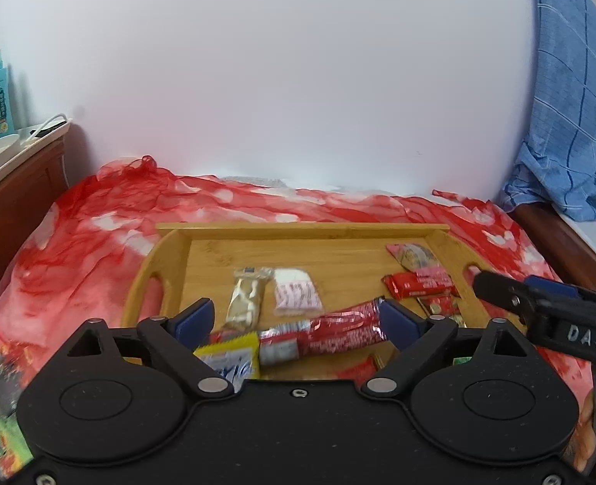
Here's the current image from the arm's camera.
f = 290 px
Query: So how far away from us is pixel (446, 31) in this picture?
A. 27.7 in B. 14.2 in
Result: B.
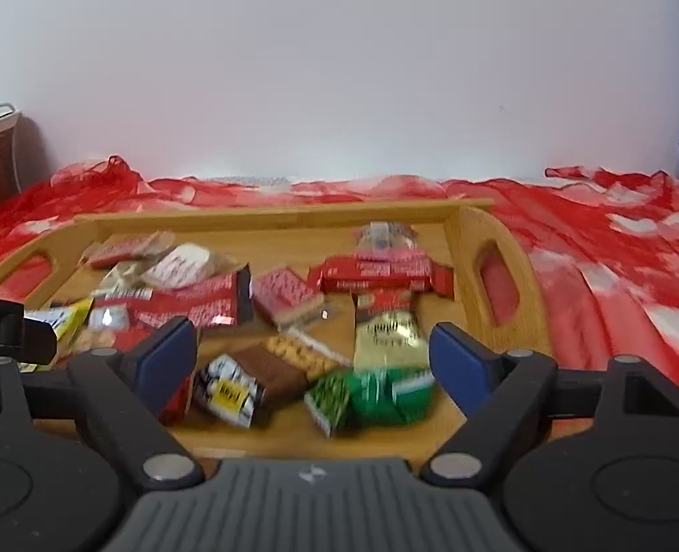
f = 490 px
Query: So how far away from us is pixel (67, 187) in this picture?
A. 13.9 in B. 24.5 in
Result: B.
